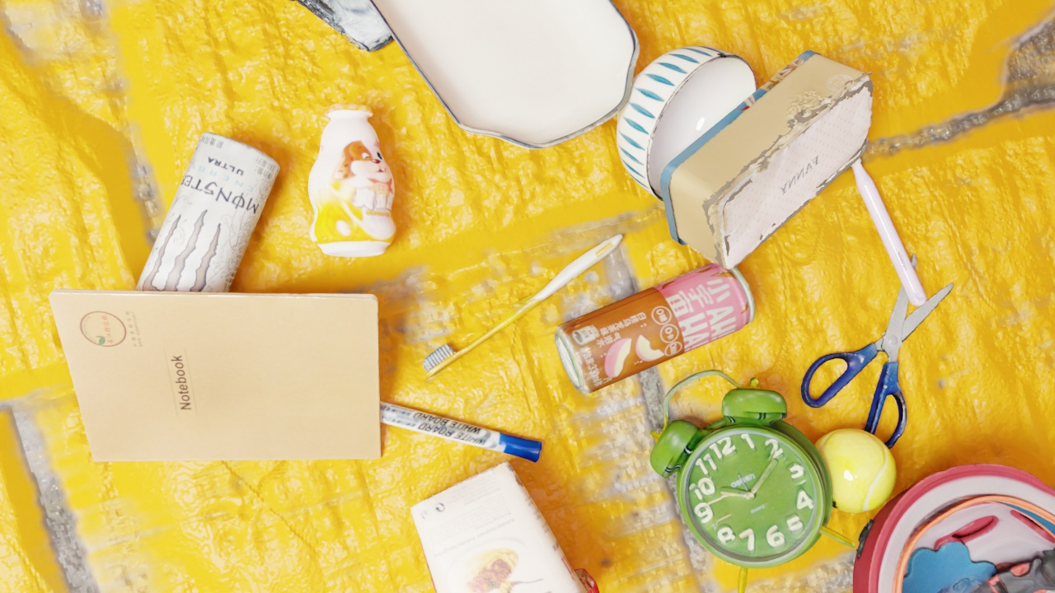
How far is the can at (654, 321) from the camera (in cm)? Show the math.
Edge pixels: (562, 364), (748, 285)
Real size ≈ 15.6 cm
Apparent size = sqrt((748 - 562)^2 + (364 - 285)^2) = 202 px
Focal length ≈ 760 px
Depth = focal length * real size / apparent size = 760 * 15.6 / 202 = 58.7 cm
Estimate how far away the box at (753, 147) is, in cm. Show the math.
Edge pixels: (677, 241), (867, 74)
Real size ≈ 19.2 cm
Apparent size = sqrt((867 - 677)^2 + (241 - 74)^2) = 253 px
Depth = focal length * real size / apparent size = 760 * 19.2 / 253 = 57.7 cm
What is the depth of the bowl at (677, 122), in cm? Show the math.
Edge pixels: (740, 56), (632, 179)
Real size ≈ 12.4 cm
Apparent size = sqrt((740 - 632)^2 + (179 - 56)^2) = 164 px
Depth = focal length * real size / apparent size = 760 * 12.4 / 164 = 57.5 cm
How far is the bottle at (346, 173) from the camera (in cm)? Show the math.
Edge pixels: (349, 107), (353, 256)
Real size ≈ 11.0 cm
Apparent size = sqrt((353 - 349)^2 + (256 - 107)^2) = 149 px
Depth = focal length * real size / apparent size = 760 * 11.0 / 149 = 56.1 cm
